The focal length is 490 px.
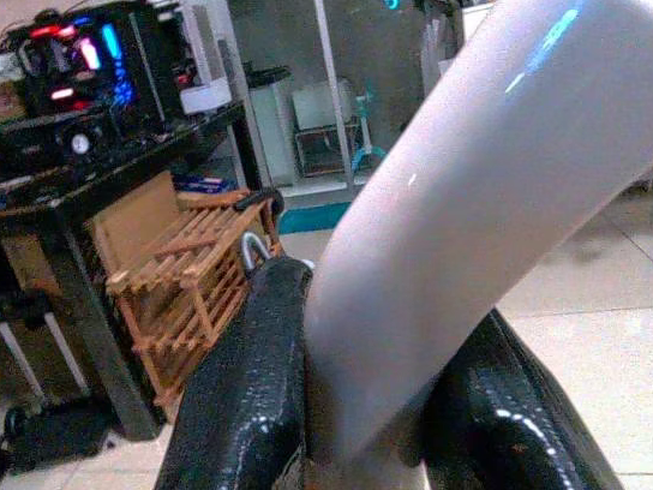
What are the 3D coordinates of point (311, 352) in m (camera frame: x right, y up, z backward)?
(-0.002, -0.015, -0.067)

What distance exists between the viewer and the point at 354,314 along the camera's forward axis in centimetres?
6.2

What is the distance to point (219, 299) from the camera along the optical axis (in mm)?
1293

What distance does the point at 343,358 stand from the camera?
0.064 metres

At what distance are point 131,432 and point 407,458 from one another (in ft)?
4.240

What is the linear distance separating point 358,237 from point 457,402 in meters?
0.024

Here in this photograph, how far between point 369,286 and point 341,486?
35mm

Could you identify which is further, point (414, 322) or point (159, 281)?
point (159, 281)

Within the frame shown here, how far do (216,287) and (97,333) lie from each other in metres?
0.314

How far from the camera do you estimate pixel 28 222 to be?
966 millimetres

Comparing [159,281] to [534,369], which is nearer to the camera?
[534,369]

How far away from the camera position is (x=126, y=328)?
1131mm

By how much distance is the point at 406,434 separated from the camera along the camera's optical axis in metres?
0.069

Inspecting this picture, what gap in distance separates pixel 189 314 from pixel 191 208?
0.357 m

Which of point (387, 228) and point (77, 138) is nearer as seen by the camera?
point (387, 228)

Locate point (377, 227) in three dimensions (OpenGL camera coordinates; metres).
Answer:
(0.006, 0.002, -0.060)

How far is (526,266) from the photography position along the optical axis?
6.0 centimetres

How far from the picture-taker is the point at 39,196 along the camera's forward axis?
1.020m

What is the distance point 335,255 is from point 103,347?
116.8 centimetres

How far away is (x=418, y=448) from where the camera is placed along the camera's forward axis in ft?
0.238

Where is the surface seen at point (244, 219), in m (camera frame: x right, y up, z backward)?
(-0.222, 0.071, -1.301)
